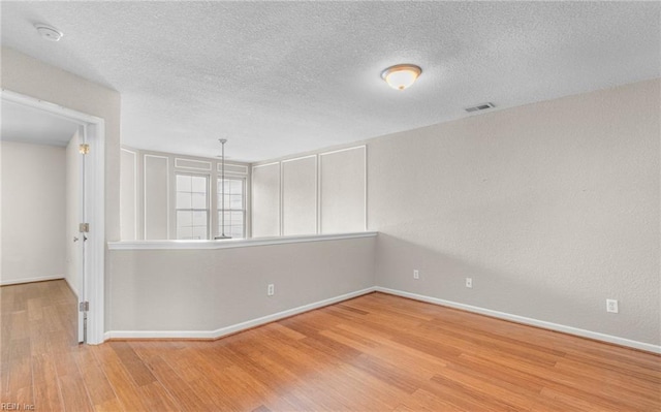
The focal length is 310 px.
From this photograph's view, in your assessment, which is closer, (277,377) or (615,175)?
(277,377)

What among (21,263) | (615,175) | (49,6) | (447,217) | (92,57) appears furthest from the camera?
(21,263)

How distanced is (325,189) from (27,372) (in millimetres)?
4303

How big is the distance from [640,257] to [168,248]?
4390 millimetres

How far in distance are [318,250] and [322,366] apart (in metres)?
1.74

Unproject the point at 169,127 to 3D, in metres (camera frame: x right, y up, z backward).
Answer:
(-2.27, 1.11, -4.36)

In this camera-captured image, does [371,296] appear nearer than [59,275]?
Yes

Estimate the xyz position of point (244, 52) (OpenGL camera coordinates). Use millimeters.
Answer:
(-659, 1176, -2359)

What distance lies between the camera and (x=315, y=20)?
1.97 m

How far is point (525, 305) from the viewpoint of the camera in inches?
136

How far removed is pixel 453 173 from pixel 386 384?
277cm

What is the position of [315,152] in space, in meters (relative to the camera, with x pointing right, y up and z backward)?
(-0.28, 1.02, -5.86)

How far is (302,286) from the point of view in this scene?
3842 mm

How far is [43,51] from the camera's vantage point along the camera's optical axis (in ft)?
7.58

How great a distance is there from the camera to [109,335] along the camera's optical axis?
291cm

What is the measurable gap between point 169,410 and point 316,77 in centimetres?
272

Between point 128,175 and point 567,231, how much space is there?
673 cm

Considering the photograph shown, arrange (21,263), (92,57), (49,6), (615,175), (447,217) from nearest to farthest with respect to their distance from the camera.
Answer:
(49,6), (92,57), (615,175), (447,217), (21,263)

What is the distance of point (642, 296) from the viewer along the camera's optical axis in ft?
9.14

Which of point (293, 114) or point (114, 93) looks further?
point (293, 114)

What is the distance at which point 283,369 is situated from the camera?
95.4 inches

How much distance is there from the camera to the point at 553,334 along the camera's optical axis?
3158 mm

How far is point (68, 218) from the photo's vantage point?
16.9 ft
